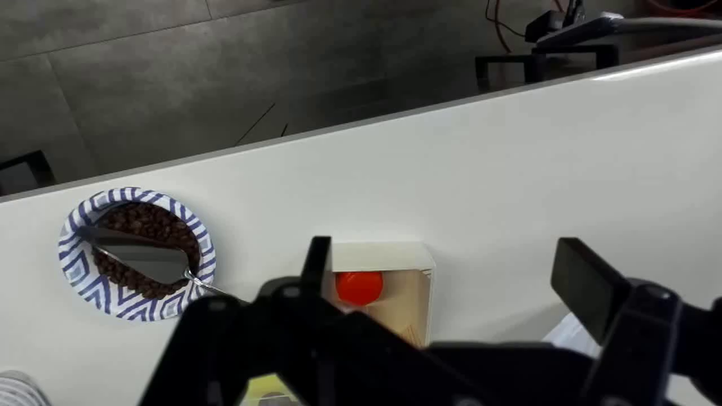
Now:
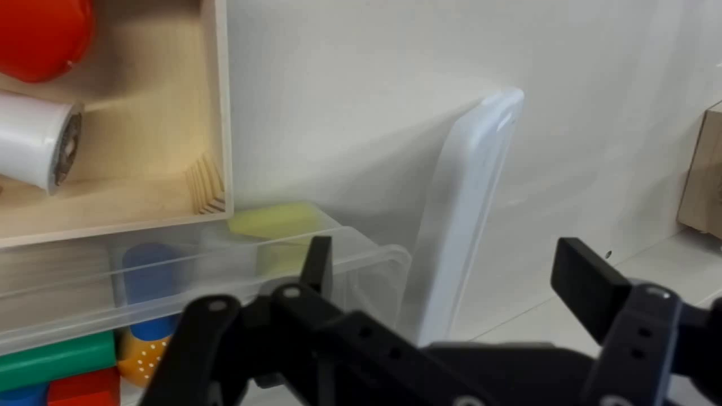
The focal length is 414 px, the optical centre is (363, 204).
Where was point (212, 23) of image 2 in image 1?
[428, 284]
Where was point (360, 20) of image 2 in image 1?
[498, 259]
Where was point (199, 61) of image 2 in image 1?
[416, 283]
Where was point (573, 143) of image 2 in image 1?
hidden
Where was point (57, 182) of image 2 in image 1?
hidden
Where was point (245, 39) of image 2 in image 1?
[437, 272]
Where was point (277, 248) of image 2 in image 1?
hidden
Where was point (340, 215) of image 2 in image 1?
hidden
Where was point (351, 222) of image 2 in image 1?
hidden
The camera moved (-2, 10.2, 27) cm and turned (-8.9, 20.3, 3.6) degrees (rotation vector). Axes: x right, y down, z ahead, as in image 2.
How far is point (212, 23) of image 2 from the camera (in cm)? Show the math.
Same point in image 1: (428, 284)
Lens distortion: small
Without the rotation = (428, 284) rotated by (8.9, -20.3, -3.6) degrees = (283, 219)
Disparity in y = 219 - 23 = 196 px
Pixels from centre = 219 - 204 = 15 px
Depth = (focal length * move down - pixels from centre * move ahead) / disparity = (414 * 10.2 - 15 * 27) / 196 = (4222.8 - 405) / 196 = 3817.8 / 196 = 19.5 cm
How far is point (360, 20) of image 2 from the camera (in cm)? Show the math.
Same point in image 1: (498, 259)
Lens distortion: small
Without the rotation = (498, 259) rotated by (8.9, -20.3, -3.6) degrees = (347, 189)
Disparity in y = 189 - 20 = 169 px
Pixels from centre = 189 - 204 = -15 px
Depth = (focal length * move down - pixels from centre * move ahead) / disparity = (414 * 10.2 - (-15) * 27) / 169 = (4222.8 - (-405)) / 169 = 4627.8 / 169 = 27.4 cm
